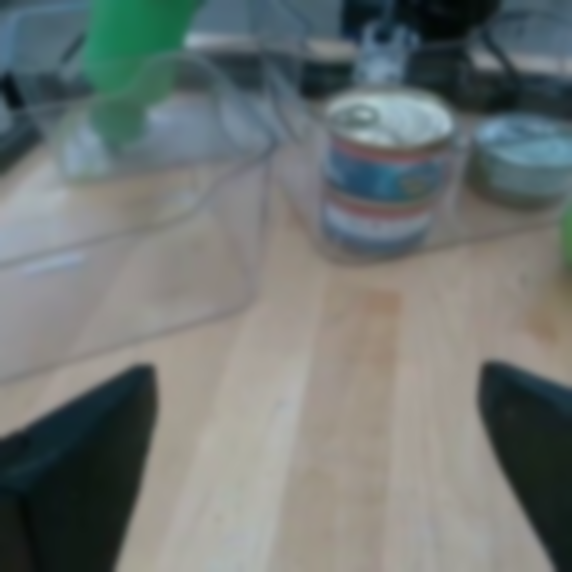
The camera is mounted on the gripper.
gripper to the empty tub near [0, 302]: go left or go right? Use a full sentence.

To reach the empty tub near [0, 302], the hand has to go left.

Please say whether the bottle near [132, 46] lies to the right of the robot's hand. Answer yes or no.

No.

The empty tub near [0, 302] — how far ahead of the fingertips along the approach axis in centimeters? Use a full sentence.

The along-axis distance from the fingertips to the empty tub near [0, 302] works out to 12.9 centimetres.

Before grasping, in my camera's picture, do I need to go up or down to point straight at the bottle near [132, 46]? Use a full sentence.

For the jaws to point directly at the bottle near [132, 46], the camera frame direction is up.

